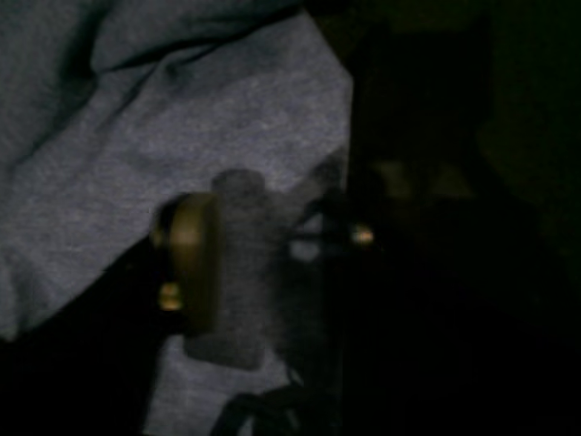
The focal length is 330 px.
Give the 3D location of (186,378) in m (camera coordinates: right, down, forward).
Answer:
(-0.042, 0.064, 0.129)

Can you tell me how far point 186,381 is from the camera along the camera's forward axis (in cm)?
12.9

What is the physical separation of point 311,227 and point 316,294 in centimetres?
2.3

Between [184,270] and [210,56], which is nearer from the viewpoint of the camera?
[184,270]

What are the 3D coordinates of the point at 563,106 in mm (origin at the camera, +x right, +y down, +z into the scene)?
(76, -31, 98)

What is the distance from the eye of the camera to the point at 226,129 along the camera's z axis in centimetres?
11.6

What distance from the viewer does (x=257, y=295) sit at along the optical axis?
119mm

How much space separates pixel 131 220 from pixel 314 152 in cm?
7.8

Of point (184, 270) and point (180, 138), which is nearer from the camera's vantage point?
point (184, 270)

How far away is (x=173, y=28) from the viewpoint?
4.51 inches

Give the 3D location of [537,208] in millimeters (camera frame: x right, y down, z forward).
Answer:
(71, -3, 102)

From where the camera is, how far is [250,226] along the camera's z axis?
4.62 inches

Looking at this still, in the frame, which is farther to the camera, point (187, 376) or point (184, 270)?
point (187, 376)

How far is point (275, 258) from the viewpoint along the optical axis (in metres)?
0.117

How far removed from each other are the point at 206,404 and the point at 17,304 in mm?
102

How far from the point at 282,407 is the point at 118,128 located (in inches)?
4.78

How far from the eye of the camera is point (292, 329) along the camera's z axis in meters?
0.118

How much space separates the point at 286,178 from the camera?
0.114m

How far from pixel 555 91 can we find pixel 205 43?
4.30 inches

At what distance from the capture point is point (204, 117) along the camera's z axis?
0.379ft

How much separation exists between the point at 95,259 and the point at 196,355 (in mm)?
58
